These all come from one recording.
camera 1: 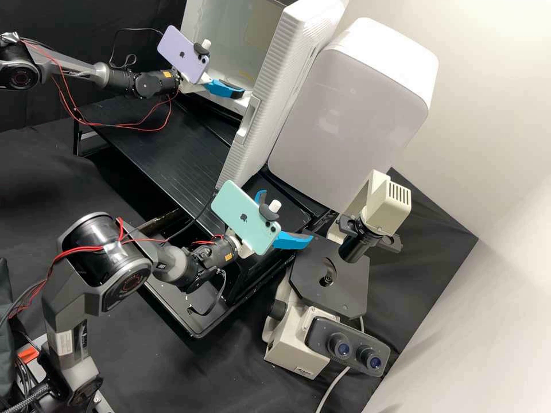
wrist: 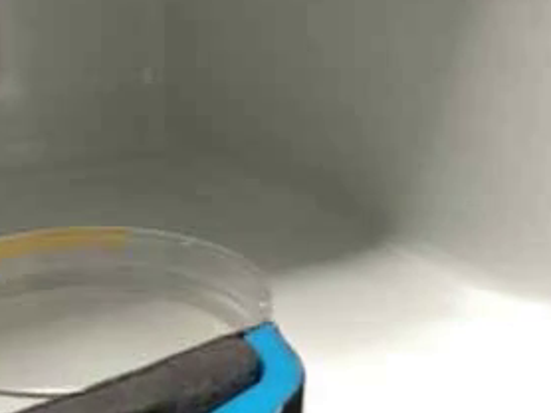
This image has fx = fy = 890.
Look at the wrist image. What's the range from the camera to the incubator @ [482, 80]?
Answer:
Around 25.6 cm.
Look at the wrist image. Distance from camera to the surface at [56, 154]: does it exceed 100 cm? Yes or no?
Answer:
No.
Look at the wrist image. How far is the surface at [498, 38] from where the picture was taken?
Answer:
Around 24.8 cm.
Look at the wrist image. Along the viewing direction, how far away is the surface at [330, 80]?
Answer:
Around 31.6 cm.
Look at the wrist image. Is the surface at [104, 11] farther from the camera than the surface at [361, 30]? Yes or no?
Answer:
Yes.
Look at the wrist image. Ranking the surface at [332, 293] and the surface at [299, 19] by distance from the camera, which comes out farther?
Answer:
The surface at [299, 19].
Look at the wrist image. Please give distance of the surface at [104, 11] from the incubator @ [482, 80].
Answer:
Around 19.5 cm.
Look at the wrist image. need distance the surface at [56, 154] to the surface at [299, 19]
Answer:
Around 13.5 cm.
